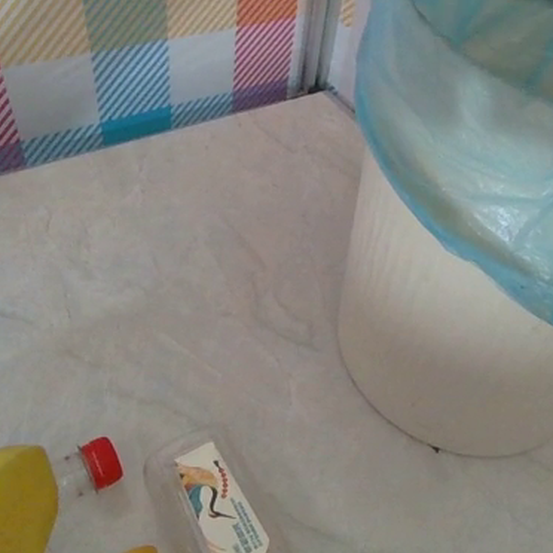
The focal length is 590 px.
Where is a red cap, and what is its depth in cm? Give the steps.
Location: (100, 457)
Edges: (94, 441), (111, 483)
Size in pixels = sqrt((111 - 94)^2 + (483 - 441)^2) = 45 px
Physical size ≈ 2.9 cm
Depth = focal length * physical size / size in pixels = 590 * 2.9 / 45 = 38.0 cm
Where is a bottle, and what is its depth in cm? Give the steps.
Location: (226, 541)
Edges: (174, 547), (264, 501)
Size in pixels = sqrt((264 - 174)^2 + (547 - 501)^2) = 101 px
Physical size ≈ 5.8 cm
Depth = focal length * physical size / size in pixels = 590 * 5.8 / 101 = 33.9 cm
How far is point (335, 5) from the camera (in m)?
0.73
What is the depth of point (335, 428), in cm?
44.7
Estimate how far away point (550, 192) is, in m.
0.24
